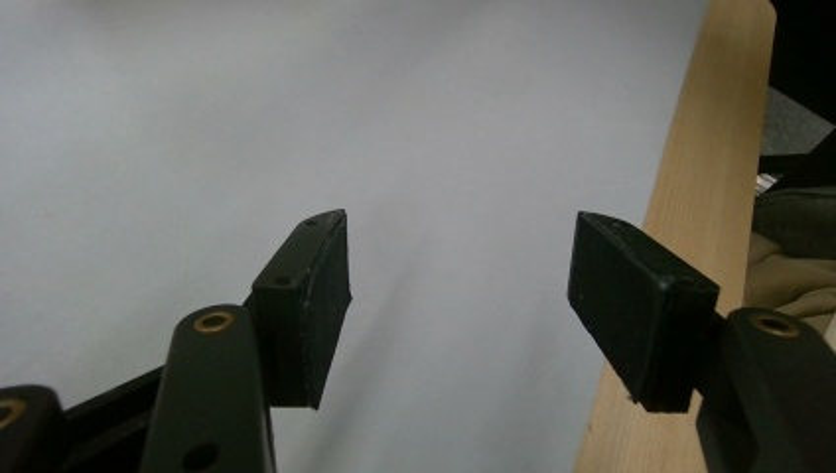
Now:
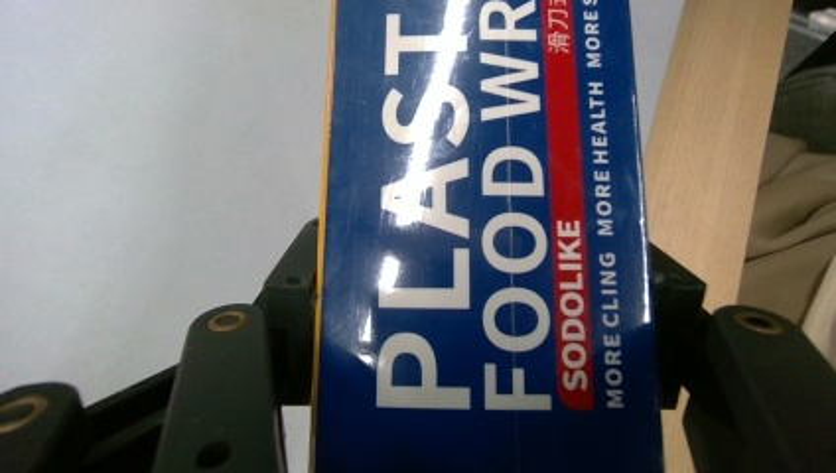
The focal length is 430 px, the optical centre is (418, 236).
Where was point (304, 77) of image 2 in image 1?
[339, 70]
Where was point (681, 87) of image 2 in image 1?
[678, 162]
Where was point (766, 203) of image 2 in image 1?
[757, 279]
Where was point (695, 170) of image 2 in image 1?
[691, 234]
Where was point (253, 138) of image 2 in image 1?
[277, 109]
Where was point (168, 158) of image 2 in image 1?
[186, 108]
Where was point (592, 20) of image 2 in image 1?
out of view
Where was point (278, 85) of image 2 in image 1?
[313, 71]
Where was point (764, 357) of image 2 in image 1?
on the gripper
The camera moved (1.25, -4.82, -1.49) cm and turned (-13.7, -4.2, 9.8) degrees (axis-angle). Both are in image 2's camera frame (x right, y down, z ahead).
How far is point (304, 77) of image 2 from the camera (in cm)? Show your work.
Match in image 1: (339, 70)
Lens distortion: small
With the camera's turn undone = (339, 70) rotated by (13.7, 4.2, -9.8) degrees = (324, -43)
Disparity in y = -43 - 77 = -120 px
Pixels from centre = -43 - 236 = -279 px
Depth = (focal length * move down - pixels from centre * move ahead) / disparity = (430 * (-4.82) - (-279) * (-1.49)) / (-120) = (-2072.6 - 415.71) / (-120) = -2488.31 / (-120) = 20.7 cm
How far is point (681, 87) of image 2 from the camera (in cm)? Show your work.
Match in image 1: (678, 162)
Lens distortion: small
With the camera's turn undone = (678, 162) rotated by (13.7, 4.2, -9.8) degrees = (721, -12)
Disparity in y = -12 - 87 = -99 px
Pixels from centre = -12 - 236 = -248 px
Depth = (focal length * move down - pixels from centre * move ahead) / disparity = (430 * (-4.82) - (-248) * (-1.49)) / (-99) = (-2072.6 - 369.52) / (-99) = -2442.12 / (-99) = 24.7 cm
